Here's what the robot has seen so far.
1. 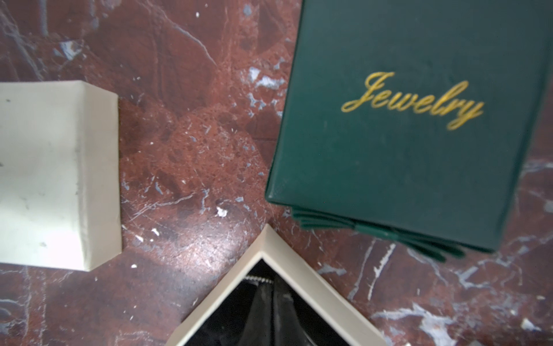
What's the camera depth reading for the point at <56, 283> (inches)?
4.9 inches
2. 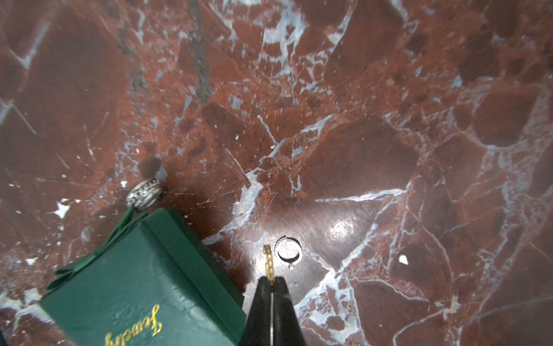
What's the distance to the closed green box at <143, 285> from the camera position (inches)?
4.0 inches
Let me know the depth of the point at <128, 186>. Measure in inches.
5.3 inches
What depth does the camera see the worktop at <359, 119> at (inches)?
4.8 inches
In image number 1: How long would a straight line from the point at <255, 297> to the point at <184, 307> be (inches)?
2.6 inches
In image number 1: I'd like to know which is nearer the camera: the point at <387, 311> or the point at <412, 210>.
the point at <412, 210>
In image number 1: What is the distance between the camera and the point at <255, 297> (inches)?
3.1 inches
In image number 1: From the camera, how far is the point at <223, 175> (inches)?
4.3 inches
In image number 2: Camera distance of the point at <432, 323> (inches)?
5.6 inches
